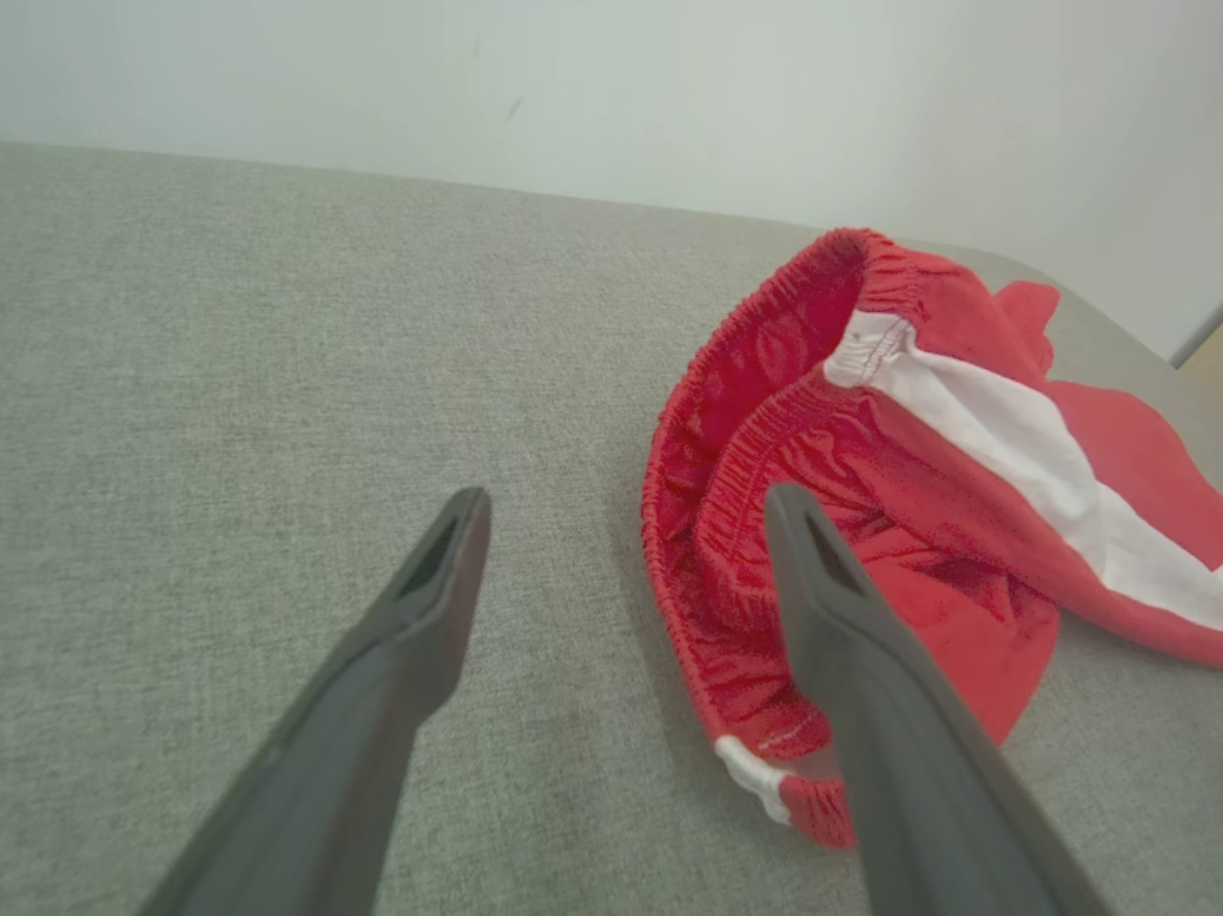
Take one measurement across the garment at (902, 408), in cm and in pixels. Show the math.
True size ≈ 14.5 cm
Opposite edges: (832, 232), (1023, 707)
Size in the image = √((1023 - 832)² + (707 - 232)²) = 512 px
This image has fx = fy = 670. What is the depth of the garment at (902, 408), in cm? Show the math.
Depth = focal length · true size / size in the image = 670 · 14.5 / 512 = 19.0 cm
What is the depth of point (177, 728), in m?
0.138
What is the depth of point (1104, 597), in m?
0.216
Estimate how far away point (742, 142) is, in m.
0.592
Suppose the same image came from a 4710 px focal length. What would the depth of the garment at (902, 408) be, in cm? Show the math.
Depth = focal length · true size / size in the image = 4710 · 14.5 / 512 = 133.4 cm
